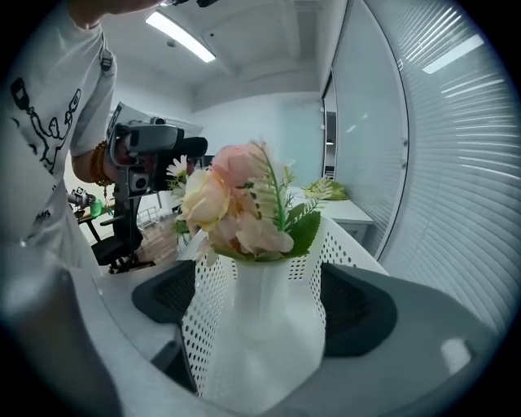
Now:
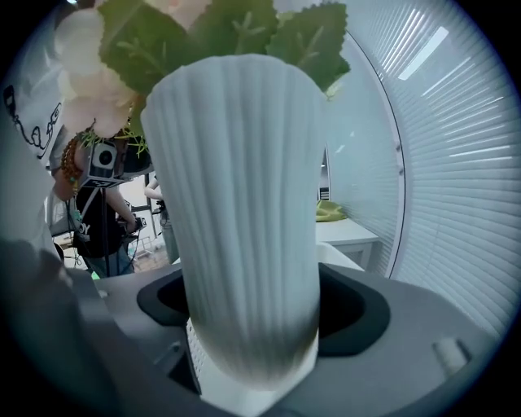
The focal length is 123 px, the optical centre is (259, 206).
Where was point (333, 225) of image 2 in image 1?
[335, 204]
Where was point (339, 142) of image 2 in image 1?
[351, 124]
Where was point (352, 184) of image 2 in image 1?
[358, 167]
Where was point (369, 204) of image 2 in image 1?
[370, 189]
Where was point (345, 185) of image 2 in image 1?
[351, 167]
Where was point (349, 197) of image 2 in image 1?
[353, 179]
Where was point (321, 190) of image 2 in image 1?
[327, 168]
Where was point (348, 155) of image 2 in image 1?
[358, 138]
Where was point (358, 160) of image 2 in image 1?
[367, 144]
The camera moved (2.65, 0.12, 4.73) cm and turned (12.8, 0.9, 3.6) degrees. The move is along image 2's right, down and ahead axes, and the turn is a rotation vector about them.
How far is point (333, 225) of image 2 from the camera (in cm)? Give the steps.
Match in image 1: (335, 204)
Lens distortion: too large to triangulate
Estimated depth ≈ 77.0 cm
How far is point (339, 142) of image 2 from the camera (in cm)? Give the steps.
Match in image 1: (351, 124)
Lens distortion: too large to triangulate
Estimated depth ≈ 90.3 cm
